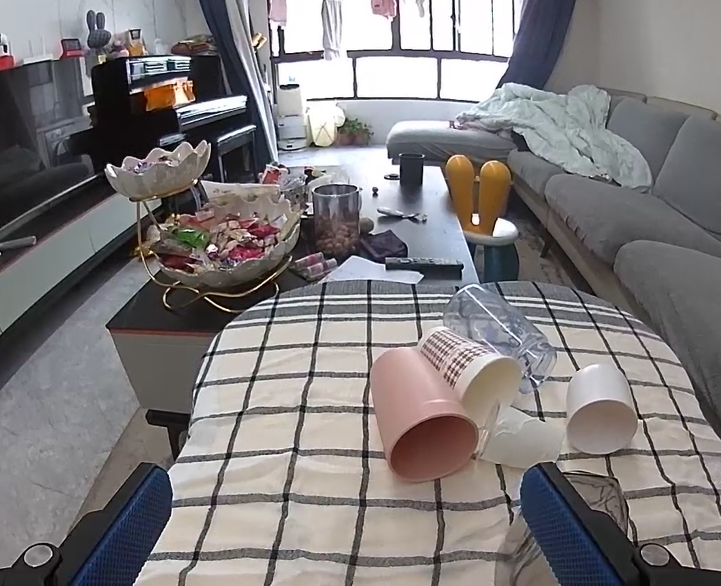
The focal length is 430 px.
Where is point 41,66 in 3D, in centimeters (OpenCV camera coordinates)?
(-149.8, -116.6, 139.4)

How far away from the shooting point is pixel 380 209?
1151 mm

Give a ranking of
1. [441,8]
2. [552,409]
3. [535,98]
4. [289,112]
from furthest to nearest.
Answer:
[289,112] → [441,8] → [535,98] → [552,409]

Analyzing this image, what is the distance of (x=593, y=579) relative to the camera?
0.059 m

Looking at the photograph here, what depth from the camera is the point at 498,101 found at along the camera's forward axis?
8.927 ft

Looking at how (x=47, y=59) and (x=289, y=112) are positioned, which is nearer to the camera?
(x=47, y=59)

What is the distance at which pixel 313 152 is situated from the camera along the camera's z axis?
418.5 centimetres

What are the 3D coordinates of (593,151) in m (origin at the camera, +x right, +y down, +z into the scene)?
(1.153, -0.737, 1.803)

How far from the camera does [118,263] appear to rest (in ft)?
6.476

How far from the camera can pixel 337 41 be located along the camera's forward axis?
3.834 m

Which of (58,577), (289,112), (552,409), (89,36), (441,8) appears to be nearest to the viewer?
(58,577)

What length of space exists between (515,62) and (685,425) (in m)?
3.255

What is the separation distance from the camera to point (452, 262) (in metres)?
0.853

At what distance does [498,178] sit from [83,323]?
1.664 m

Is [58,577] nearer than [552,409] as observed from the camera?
Yes

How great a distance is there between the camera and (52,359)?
126.9 centimetres

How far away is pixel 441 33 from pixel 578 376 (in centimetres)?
463.3

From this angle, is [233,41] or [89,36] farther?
[233,41]

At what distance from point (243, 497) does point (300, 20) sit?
15.244 ft

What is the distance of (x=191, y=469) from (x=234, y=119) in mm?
3126

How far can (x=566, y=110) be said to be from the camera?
7.198 ft

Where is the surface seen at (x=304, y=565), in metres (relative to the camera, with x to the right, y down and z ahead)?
(-0.039, 0.189, 0.250)

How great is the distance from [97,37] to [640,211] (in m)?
2.773
